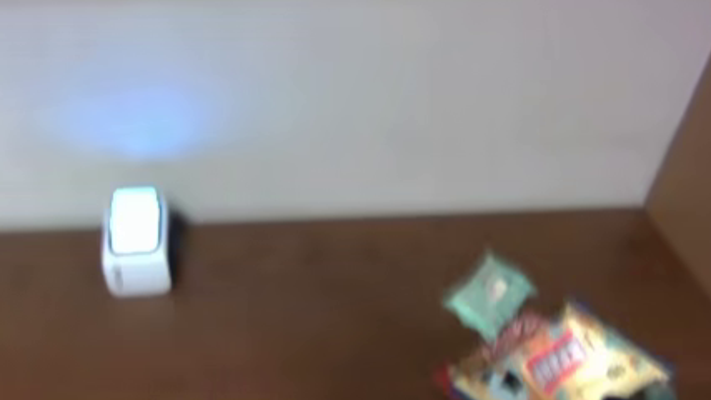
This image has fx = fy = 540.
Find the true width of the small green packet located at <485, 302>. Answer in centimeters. The estimated width of the small green packet located at <485, 302> is 7.2 cm.
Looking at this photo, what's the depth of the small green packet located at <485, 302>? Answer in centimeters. Relative to the camera, the small green packet located at <485, 302> sits at a depth of 70.0 cm.
